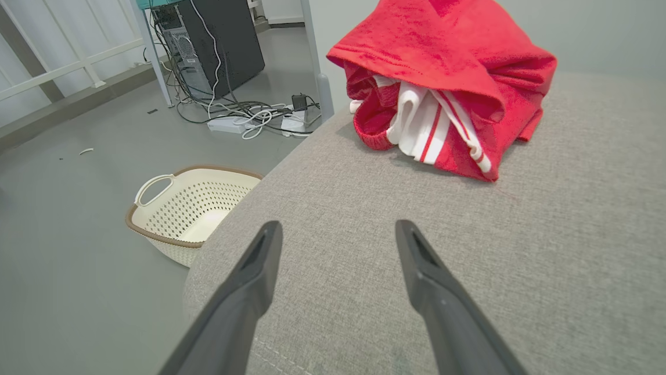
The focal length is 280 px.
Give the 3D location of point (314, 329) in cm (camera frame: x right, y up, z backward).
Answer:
(-1.1, -8.7, -16.8)

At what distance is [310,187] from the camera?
265 mm

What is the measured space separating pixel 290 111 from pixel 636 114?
1.289 m

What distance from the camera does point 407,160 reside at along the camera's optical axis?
25.8cm

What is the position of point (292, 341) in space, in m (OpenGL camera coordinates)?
(-0.025, -0.094, -0.167)

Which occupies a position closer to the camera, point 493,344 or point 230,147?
point 493,344

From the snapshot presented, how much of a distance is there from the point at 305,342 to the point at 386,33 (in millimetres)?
246

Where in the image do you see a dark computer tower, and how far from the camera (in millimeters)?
(218, 39), 1607 millimeters

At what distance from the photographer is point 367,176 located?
0.255 m

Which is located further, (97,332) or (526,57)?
(97,332)

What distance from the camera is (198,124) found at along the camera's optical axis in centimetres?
148.2

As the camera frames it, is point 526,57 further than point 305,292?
Yes

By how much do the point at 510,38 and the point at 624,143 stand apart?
127mm

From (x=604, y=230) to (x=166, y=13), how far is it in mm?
1911

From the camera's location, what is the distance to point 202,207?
0.877 metres

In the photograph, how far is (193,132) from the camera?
4.685 ft

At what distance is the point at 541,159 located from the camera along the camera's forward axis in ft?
0.719

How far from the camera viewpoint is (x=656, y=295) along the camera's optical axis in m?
0.129
